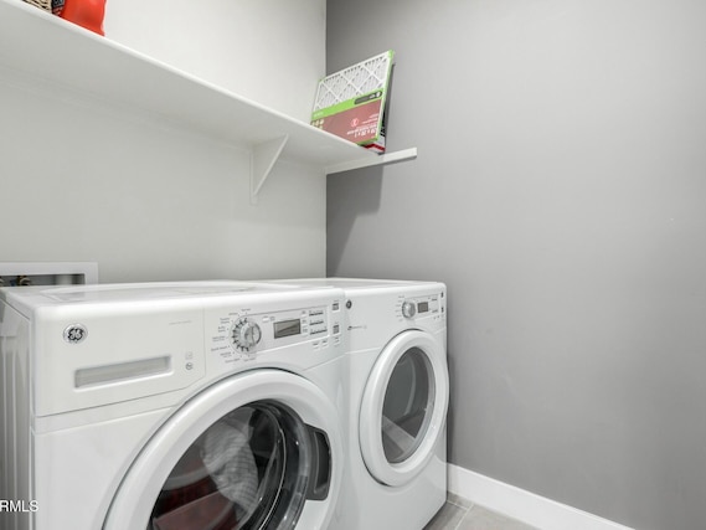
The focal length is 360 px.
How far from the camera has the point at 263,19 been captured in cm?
176

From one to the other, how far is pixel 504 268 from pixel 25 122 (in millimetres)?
1716

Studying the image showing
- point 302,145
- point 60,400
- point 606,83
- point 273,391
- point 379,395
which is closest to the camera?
point 60,400

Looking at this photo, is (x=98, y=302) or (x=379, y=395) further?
(x=379, y=395)

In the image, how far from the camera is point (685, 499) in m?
1.15

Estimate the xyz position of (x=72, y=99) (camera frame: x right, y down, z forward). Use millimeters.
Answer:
(-907, -534, 1155)

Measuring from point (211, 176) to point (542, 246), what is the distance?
1.37 meters

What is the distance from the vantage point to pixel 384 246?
1847 mm

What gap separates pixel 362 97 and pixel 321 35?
0.64m

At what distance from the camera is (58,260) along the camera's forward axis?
1125mm

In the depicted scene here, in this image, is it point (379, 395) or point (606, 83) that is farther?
point (606, 83)

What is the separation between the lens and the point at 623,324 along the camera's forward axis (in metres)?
1.25

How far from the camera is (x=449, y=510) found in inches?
59.3

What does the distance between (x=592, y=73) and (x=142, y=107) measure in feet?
5.32

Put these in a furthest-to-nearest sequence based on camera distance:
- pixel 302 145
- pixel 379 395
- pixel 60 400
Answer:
pixel 302 145
pixel 379 395
pixel 60 400

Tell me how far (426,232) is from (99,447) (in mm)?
1440

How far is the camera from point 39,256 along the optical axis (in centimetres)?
109

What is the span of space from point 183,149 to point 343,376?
1102mm

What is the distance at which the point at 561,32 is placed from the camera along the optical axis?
1.37m

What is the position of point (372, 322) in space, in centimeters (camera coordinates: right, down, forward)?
(6, 17, 110)

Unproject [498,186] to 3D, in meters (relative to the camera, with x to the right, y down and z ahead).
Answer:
(0.60, -0.33, 1.51)

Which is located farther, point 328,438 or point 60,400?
point 328,438

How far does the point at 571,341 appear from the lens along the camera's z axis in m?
1.35
